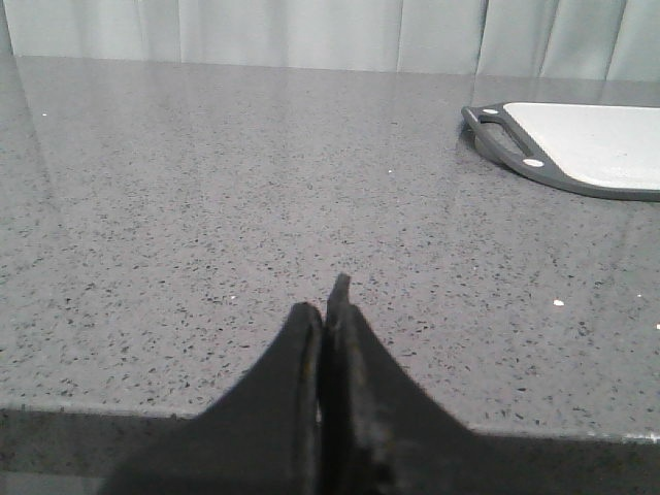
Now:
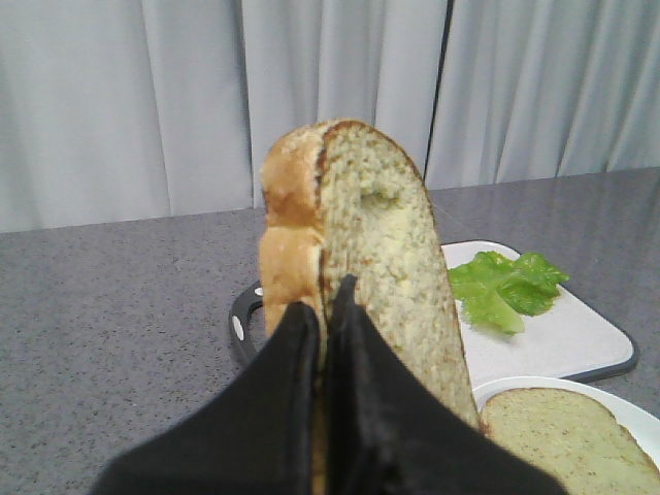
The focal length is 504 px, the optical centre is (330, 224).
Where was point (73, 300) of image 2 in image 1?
[317, 101]
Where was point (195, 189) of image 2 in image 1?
[424, 45]
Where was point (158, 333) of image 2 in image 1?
[391, 123]
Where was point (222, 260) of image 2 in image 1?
[447, 97]
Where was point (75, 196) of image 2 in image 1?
[320, 40]
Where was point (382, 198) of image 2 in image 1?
out of view
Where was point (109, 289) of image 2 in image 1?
[346, 99]
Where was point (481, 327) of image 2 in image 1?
out of view
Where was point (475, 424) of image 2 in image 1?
out of view
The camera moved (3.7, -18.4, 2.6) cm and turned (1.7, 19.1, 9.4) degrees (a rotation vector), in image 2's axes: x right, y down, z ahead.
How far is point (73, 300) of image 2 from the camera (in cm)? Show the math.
Same point in image 1: (317, 101)
Lens distortion: small
With the camera's turn undone = (317, 101) rotated by (-1.7, -19.1, -9.4) degrees = (121, 127)
Parallax in y = 127 − 300 = -173 px
Pixels from centre = 127 − 224 = -97 px
Depth = (focal length × move down − pixels from centre × move ahead) ÷ parallax = (504 × (-18.4) − (-97) × 2.6) ÷ (-173) = (-9273.6 − (-252.2)) ÷ (-173) = -9021.4 ÷ (-173) = 52.1 cm
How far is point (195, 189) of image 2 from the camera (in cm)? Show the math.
Same point in image 1: (424, 45)
Lens distortion: small
With the camera's turn undone = (424, 45) rotated by (-1.7, -19.1, -9.4) degrees = (226, 62)
Parallax in y = 62 − 189 = -127 px
Pixels from centre = 62 − 224 = -162 px
Depth = (focal length × move down − pixels from centre × move ahead) ÷ parallax = (504 × (-18.4) − (-162) × 2.6) ÷ (-127) = (-9273.6 − (-421.2)) ÷ (-127) = -8852.4 ÷ (-127) = 69.7 cm
